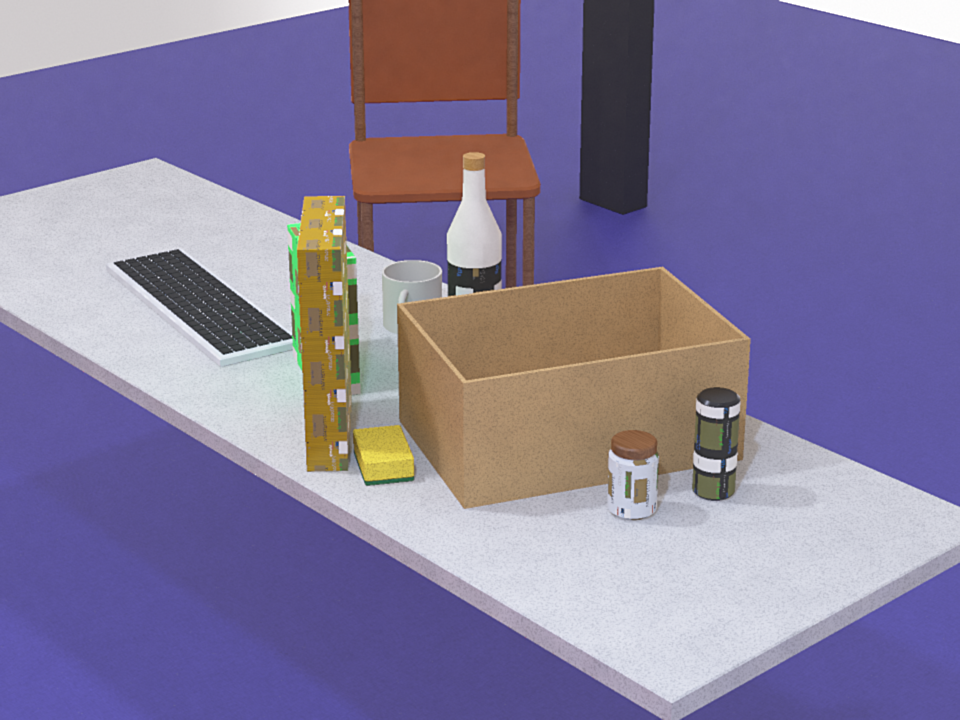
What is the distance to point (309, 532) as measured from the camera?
12.979ft

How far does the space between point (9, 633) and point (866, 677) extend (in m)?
1.579

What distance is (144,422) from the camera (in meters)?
4.420

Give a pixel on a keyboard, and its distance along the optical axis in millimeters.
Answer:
(202,307), 2904 millimeters

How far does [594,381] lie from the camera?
7.739 feet

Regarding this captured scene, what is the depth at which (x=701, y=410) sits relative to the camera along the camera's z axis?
234.1 cm

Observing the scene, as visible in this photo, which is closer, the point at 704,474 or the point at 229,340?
the point at 704,474

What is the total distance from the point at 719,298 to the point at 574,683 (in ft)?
6.063

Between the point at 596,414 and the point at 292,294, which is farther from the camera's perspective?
the point at 292,294

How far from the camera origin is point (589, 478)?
7.915 ft

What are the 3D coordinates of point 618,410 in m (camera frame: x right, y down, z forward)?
(0.171, 0.062, 2.387)

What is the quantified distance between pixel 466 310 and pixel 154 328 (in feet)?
1.859

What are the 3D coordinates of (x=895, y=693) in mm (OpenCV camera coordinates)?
(736, 591, 3427)

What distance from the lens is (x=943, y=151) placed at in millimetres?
6200

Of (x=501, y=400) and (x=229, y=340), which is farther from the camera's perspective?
(x=229, y=340)

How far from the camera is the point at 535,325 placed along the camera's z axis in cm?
259.7

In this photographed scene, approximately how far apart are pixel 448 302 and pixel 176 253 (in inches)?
28.78

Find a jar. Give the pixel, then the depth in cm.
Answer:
[633, 475], 230.8 cm

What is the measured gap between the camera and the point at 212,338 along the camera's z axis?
2.799 metres
